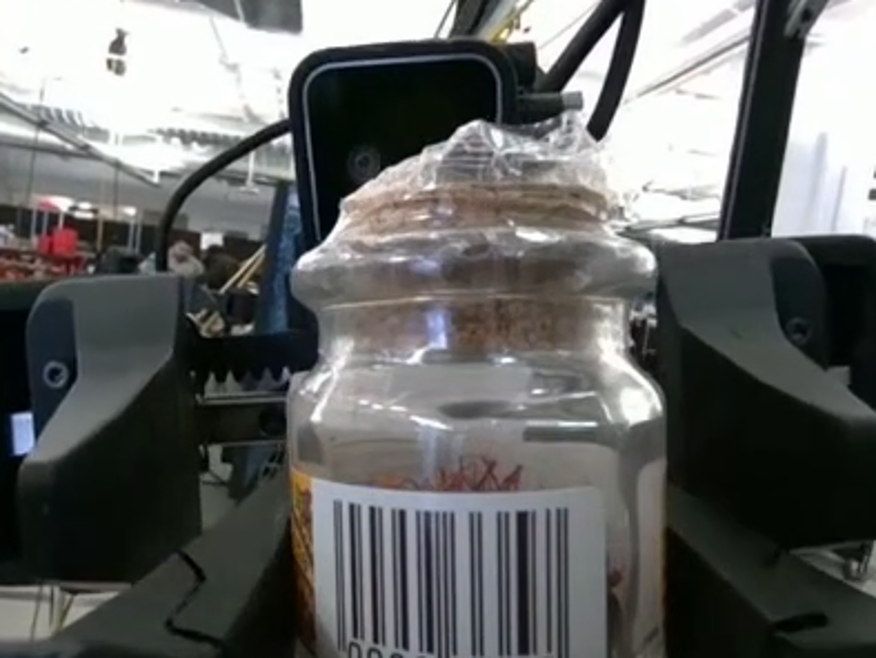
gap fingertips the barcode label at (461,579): 4.2 centimetres
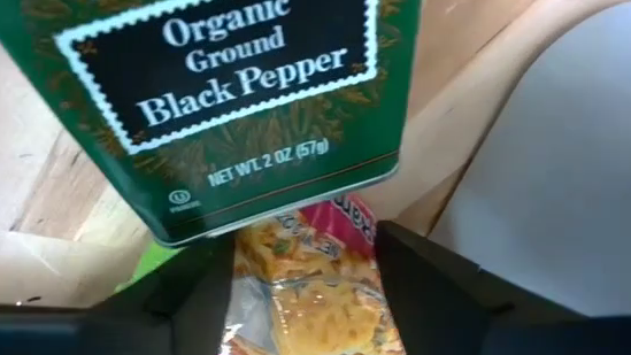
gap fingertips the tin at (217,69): 6.8 centimetres
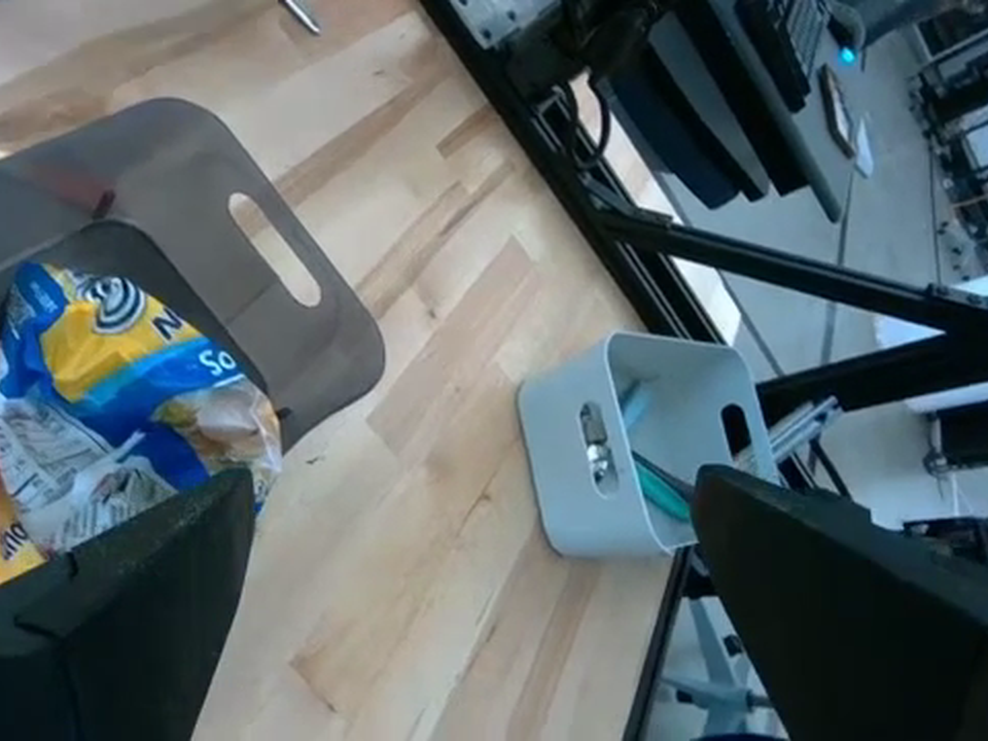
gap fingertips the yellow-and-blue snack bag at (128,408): 12.1 centimetres
